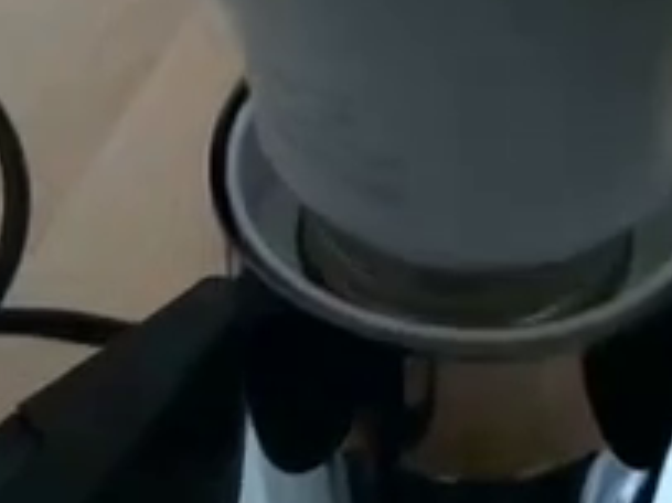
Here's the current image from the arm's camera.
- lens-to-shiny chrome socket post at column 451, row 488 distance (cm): 9.4
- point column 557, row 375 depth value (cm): 8.3
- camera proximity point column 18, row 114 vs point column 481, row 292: point column 481, row 292
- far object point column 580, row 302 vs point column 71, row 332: point column 71, row 332
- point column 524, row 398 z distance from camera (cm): 8.5
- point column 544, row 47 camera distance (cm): 5.5
